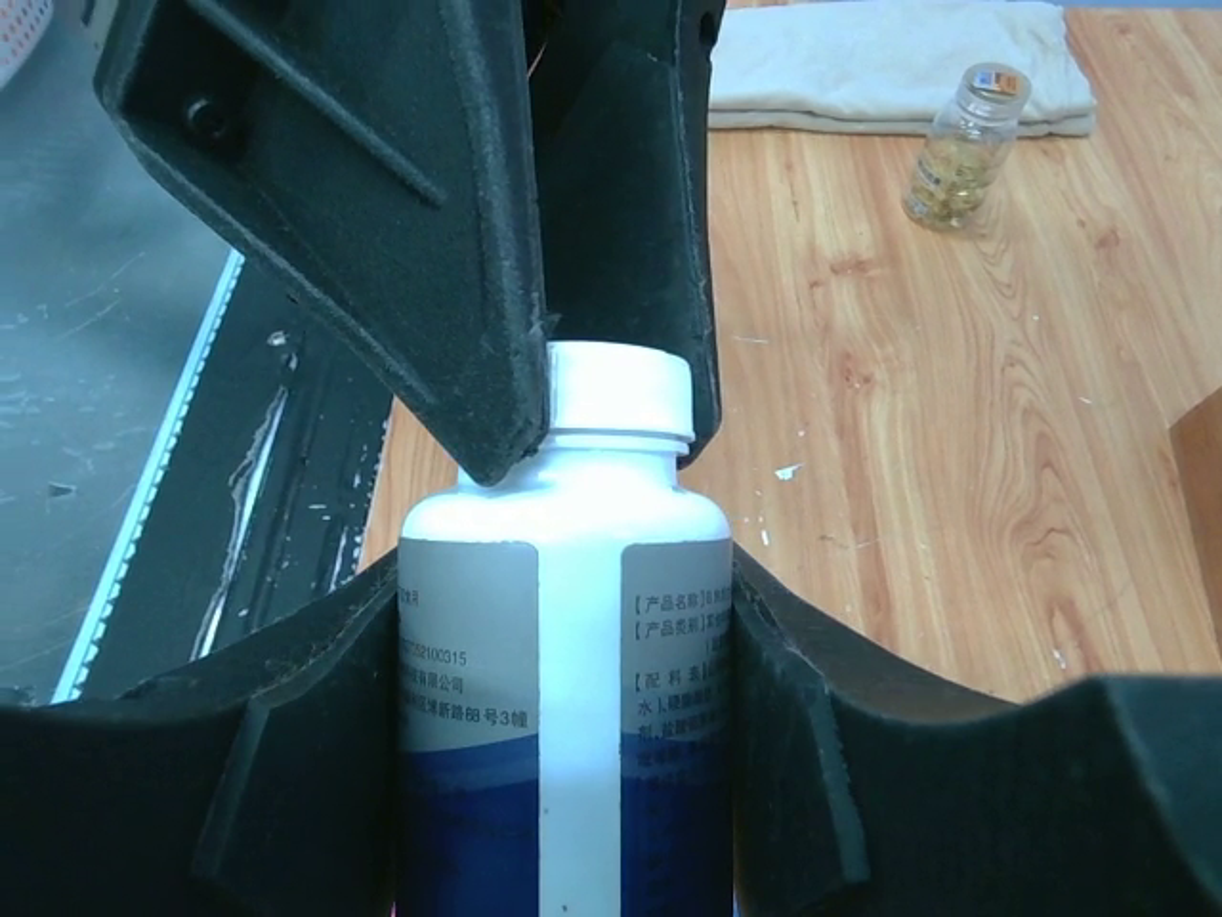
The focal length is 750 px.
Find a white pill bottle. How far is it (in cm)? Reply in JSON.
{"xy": [575, 765], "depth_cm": 8.8}
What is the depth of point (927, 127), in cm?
54.6
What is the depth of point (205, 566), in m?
0.376
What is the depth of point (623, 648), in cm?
9.0
